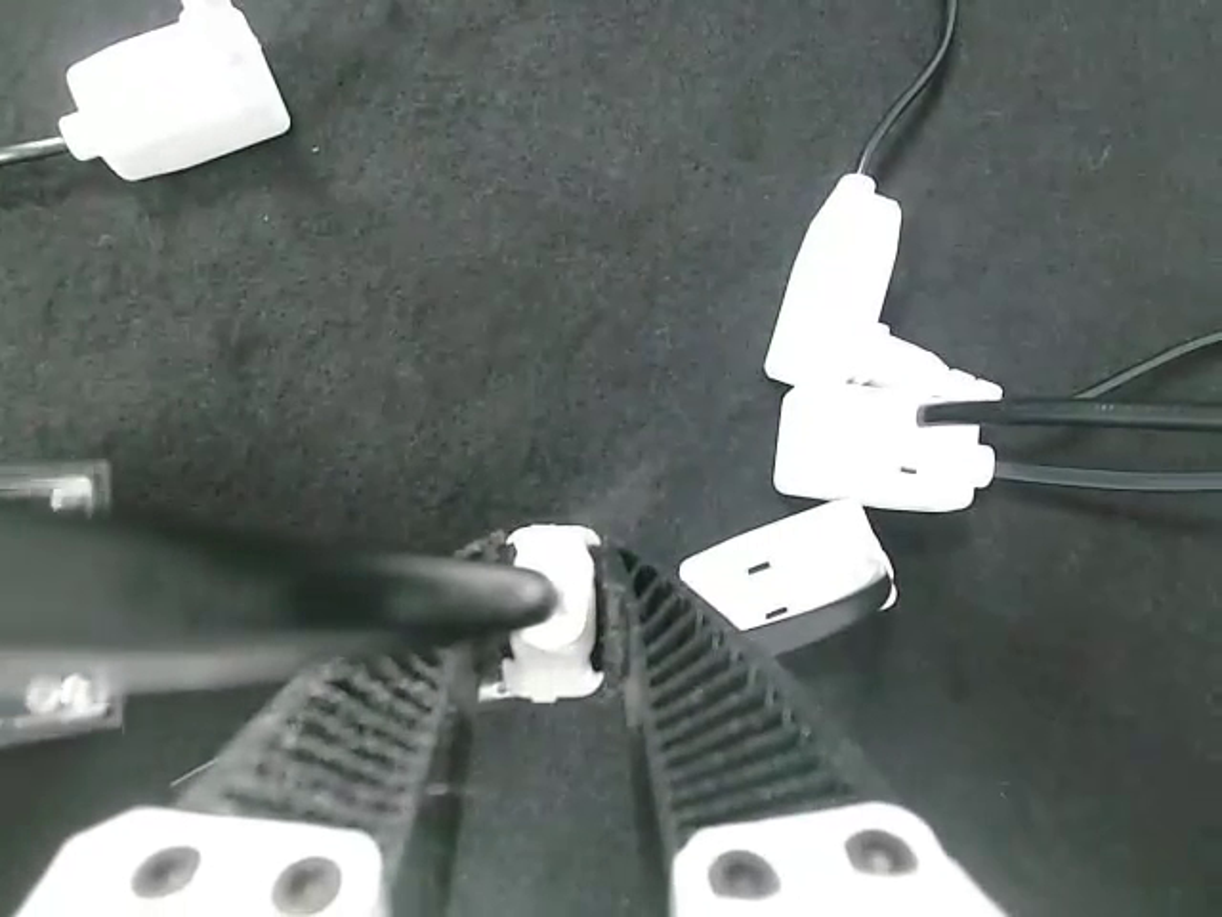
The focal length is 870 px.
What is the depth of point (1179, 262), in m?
0.254
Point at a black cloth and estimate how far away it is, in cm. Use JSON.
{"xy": [461, 310], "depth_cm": 24.5}
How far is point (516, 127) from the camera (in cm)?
25.3
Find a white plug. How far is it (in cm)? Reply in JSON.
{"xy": [176, 96], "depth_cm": 22.8}
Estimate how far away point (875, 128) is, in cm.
25.7
